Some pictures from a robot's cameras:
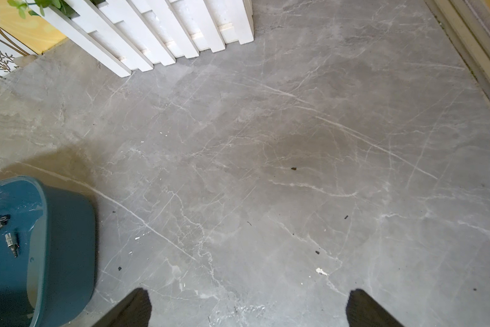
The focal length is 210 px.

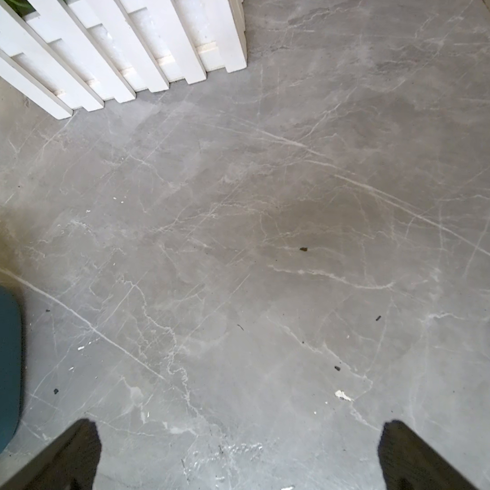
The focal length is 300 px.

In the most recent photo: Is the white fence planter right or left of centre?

left

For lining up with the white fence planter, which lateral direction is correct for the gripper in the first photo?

left

